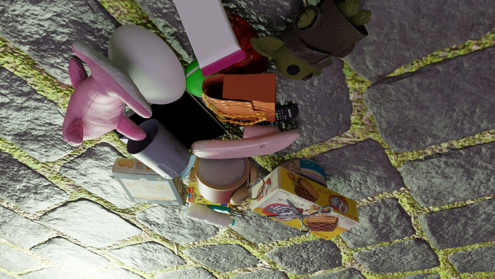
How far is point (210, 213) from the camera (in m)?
0.947
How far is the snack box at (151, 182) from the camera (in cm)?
85.5
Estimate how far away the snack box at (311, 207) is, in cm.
80.8
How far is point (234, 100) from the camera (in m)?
0.565
